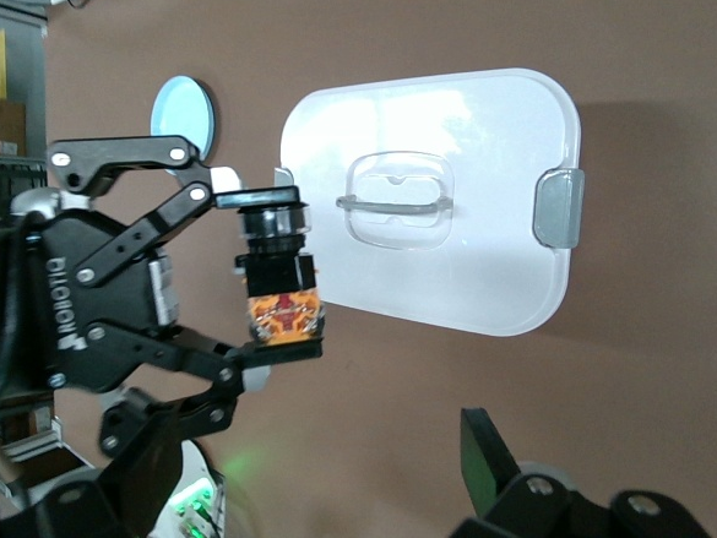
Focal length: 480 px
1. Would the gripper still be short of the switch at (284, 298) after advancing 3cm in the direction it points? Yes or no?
Yes.
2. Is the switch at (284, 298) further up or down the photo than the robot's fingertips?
The switch at (284, 298) is further up in the photo.
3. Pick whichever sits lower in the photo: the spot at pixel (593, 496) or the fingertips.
The spot at pixel (593, 496) is lower in the photo.
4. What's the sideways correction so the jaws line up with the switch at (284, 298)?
2cm left, approximately.
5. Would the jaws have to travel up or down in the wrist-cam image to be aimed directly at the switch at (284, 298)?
Up in the wrist-cam view.
